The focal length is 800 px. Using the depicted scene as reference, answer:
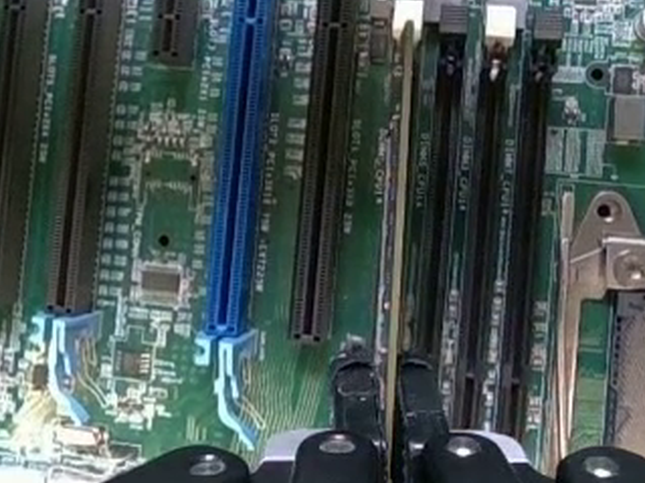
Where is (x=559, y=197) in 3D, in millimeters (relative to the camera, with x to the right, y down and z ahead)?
(56, -11, 188)

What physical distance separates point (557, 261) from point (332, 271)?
2.08 inches

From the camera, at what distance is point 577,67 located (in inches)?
7.36

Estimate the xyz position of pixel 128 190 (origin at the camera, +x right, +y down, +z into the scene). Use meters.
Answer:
(-0.050, -0.013, 0.203)

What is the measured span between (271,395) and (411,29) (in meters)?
0.094

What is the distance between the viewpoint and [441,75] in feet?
0.610

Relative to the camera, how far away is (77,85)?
0.197 metres

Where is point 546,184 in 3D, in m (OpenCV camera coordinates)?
(0.053, -0.014, 0.188)

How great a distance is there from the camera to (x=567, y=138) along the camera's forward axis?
7.39 inches

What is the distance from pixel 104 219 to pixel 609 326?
0.126m

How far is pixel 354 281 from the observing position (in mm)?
195

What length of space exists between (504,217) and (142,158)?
9.1cm

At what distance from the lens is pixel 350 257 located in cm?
19.5

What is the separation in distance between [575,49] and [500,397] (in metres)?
0.084

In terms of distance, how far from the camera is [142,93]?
0.662ft

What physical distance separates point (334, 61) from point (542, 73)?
0.048 metres

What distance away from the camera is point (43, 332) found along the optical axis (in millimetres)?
190

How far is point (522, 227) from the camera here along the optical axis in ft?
0.614
